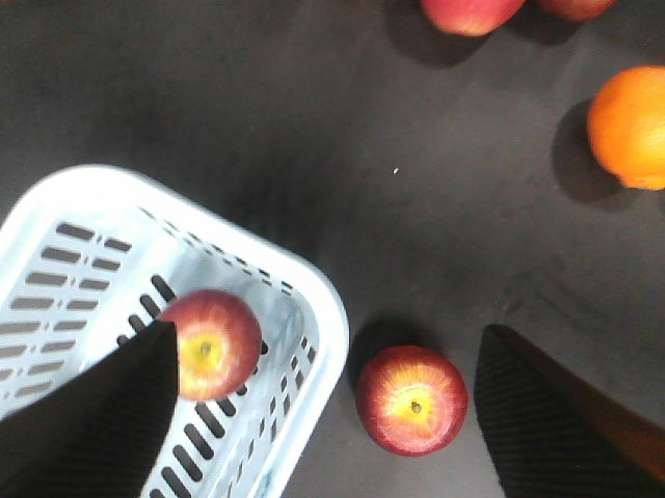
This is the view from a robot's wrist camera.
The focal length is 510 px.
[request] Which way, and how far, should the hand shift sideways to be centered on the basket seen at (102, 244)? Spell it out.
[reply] Left fifteen centimetres
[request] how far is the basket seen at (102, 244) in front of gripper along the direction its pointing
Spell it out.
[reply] Twenty-two centimetres
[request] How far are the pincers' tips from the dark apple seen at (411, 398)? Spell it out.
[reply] Twenty-five centimetres
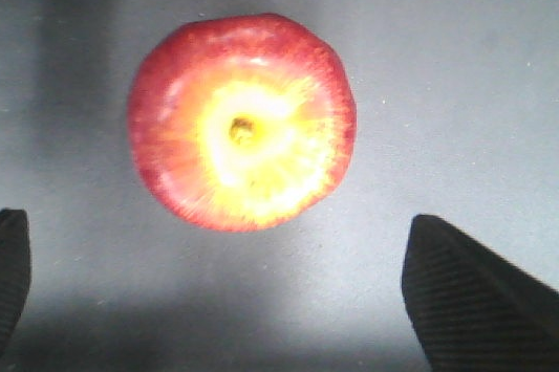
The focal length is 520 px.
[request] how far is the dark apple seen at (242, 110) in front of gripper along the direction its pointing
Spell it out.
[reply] Four centimetres
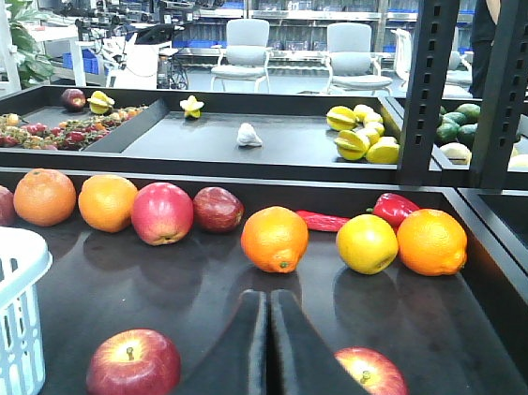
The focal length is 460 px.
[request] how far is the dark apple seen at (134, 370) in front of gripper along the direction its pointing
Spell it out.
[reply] Twenty-one centimetres
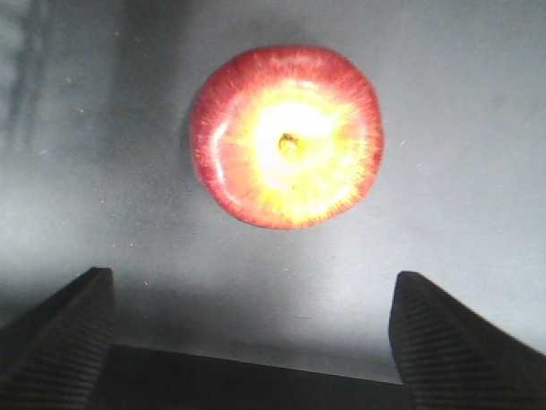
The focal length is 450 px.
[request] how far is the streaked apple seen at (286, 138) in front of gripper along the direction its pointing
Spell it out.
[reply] Five centimetres
